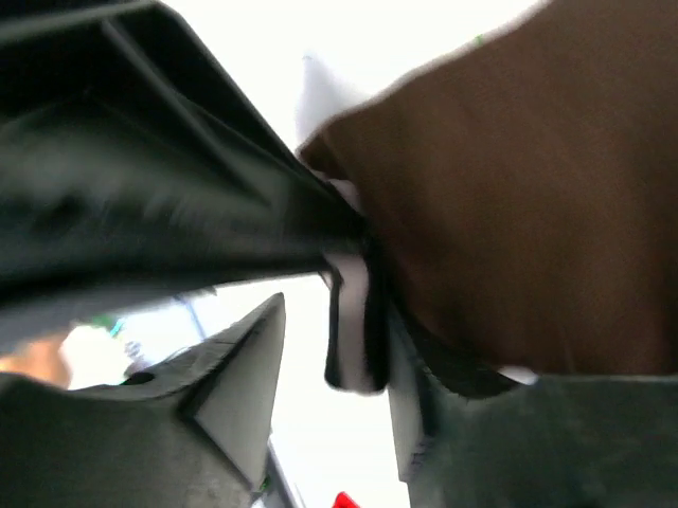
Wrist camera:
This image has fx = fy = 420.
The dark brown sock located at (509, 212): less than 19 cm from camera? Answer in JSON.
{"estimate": true}
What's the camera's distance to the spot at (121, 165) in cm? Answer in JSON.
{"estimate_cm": 7.7}
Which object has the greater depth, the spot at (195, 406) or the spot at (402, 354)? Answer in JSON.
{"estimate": "spot at (402, 354)"}
